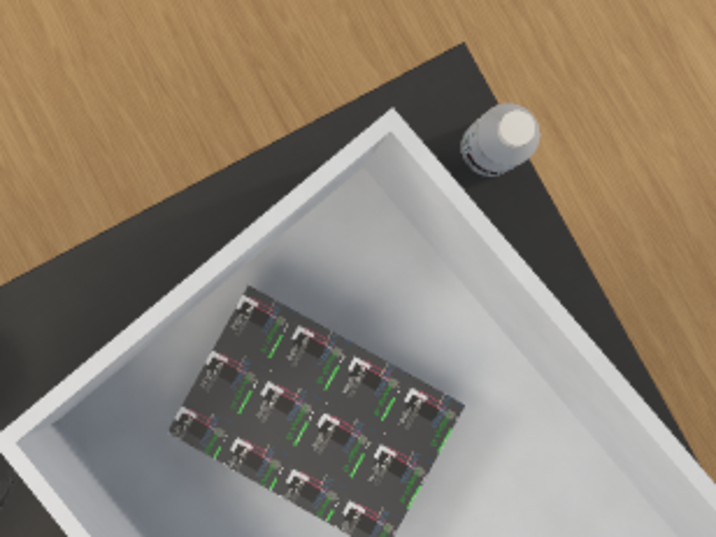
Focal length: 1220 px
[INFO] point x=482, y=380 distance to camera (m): 1.17
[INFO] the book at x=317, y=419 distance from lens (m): 1.09
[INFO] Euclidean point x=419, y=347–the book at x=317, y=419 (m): 0.13
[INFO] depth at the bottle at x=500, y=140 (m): 1.08
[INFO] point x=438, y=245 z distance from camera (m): 1.13
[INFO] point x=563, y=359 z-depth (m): 1.03
